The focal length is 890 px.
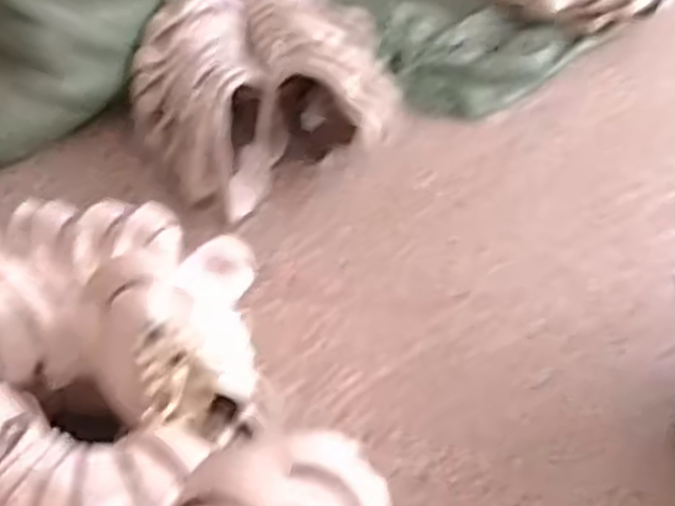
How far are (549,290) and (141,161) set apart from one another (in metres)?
0.602

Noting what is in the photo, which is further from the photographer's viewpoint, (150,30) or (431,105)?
(431,105)

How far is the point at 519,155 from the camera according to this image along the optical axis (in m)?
1.416

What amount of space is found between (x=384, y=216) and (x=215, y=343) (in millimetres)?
500

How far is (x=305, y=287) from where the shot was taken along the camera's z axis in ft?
3.931

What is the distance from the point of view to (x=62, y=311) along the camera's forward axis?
85.0 centimetres

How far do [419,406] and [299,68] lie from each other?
0.530 metres

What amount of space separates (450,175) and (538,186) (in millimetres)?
134

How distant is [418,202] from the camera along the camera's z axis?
132.0cm

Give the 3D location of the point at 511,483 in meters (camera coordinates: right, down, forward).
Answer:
(0.195, 0.261, 1.037)

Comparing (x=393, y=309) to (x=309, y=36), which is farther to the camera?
(x=309, y=36)

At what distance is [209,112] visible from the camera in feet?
4.092

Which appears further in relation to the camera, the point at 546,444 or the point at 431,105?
the point at 431,105

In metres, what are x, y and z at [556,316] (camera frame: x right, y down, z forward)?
(0.288, 0.084, 1.211)

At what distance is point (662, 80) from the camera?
5.207ft

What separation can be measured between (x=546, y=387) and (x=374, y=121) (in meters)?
0.429

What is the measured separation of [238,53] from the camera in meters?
1.334

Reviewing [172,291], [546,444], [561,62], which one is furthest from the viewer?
[561,62]

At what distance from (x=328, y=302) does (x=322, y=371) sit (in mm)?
110

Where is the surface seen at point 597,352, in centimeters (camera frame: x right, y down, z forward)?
(33.2, 12.7, 118.0)

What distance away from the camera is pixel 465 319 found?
1.195 meters

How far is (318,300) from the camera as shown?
1.189 metres

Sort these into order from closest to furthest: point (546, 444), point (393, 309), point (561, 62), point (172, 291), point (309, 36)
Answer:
1. point (172, 291)
2. point (546, 444)
3. point (393, 309)
4. point (309, 36)
5. point (561, 62)
